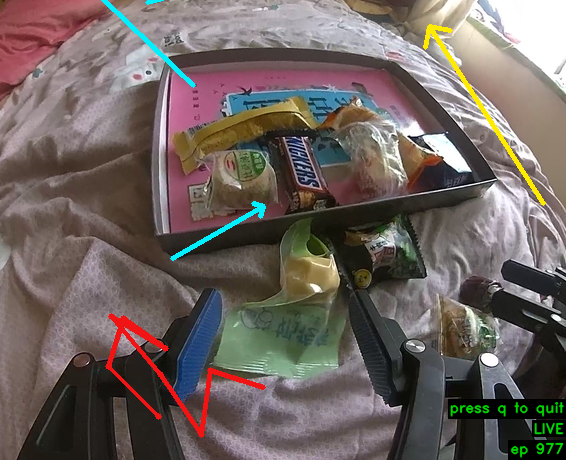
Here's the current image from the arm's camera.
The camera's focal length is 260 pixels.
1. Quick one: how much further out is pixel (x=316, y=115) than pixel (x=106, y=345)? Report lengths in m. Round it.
0.13 m
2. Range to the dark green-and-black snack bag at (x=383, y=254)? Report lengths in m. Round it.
0.15 m
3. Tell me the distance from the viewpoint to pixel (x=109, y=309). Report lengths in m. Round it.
0.12 m
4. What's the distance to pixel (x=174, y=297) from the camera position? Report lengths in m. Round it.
0.13 m
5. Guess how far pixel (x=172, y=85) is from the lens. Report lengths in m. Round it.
0.23 m
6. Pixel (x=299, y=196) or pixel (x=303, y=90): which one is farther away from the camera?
Pixel (x=303, y=90)
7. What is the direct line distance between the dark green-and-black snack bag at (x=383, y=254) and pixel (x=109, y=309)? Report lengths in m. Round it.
0.16 m
